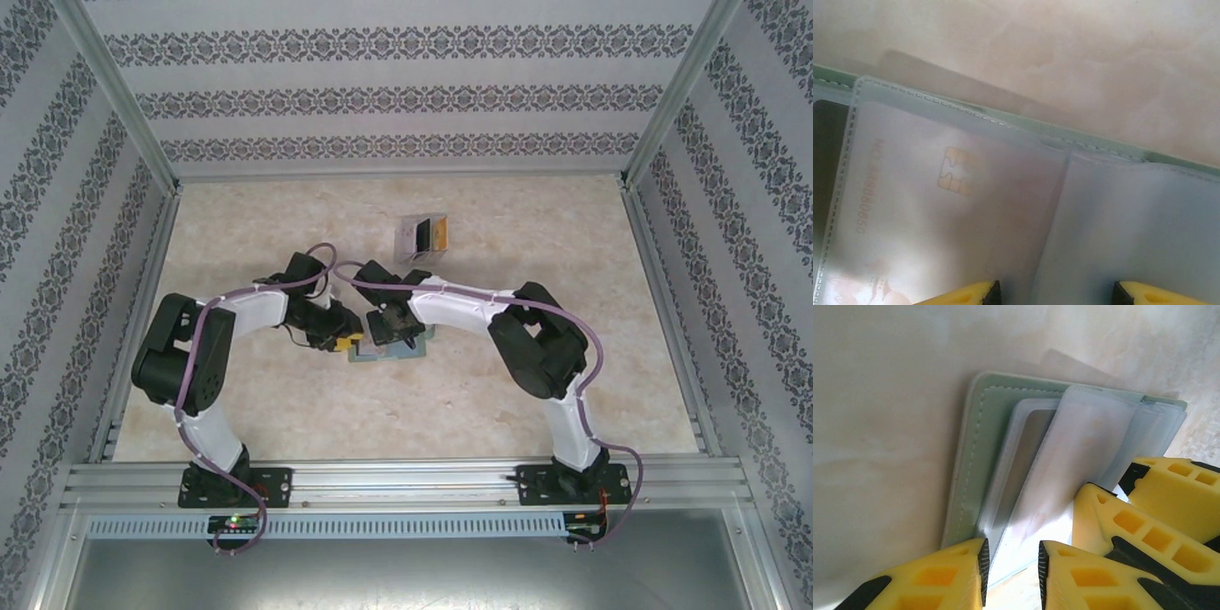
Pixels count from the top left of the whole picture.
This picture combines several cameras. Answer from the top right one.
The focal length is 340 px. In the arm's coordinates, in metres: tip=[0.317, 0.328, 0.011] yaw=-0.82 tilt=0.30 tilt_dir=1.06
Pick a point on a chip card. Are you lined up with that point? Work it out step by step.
Chip card: pixel (930, 210)
Going straight down, the gripper lands at: (1059, 297)
Gap right in the picture ≈ -0.034 m
Gap up in the picture ≈ 0.025 m
Picture right, in the arm's axes = (cos(yaw), sin(yaw)) = (cos(-0.82), sin(-0.82)) = (0.682, -0.731)
Picture up, in the arm's axes = (-sin(yaw), cos(yaw)) = (0.731, 0.682)
Move = gap right · picture right + gap up · picture up = -0.034 · (0.682, -0.731) + 0.025 · (0.731, 0.682) = (-0.005, 0.042) m
New position = tip + move = (0.317, 0.328) + (-0.005, 0.042) = (0.312, 0.370) m
Distance to move = √((-0.005)² + 0.042²) = 0.042 m
Lined up (within 0.02 m)? 0.042 ≥ 0.02, so no
